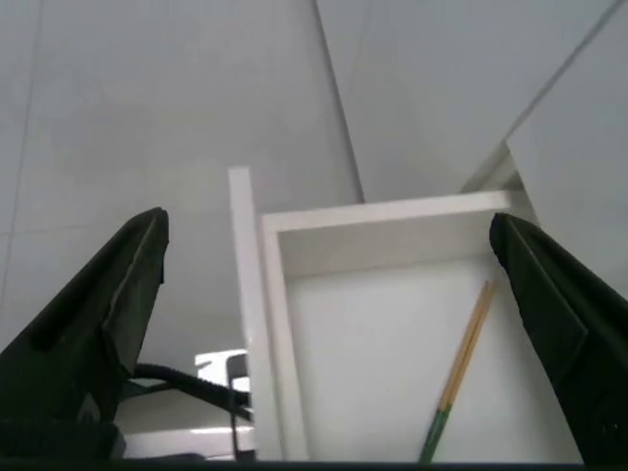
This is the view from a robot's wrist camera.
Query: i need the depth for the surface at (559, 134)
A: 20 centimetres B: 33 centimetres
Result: B
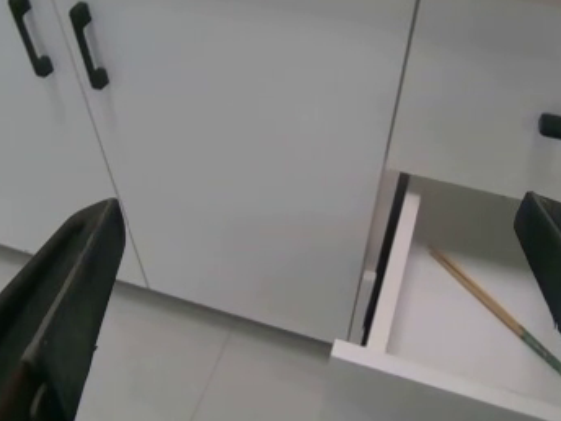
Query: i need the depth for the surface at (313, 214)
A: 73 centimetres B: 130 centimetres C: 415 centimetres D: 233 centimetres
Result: A
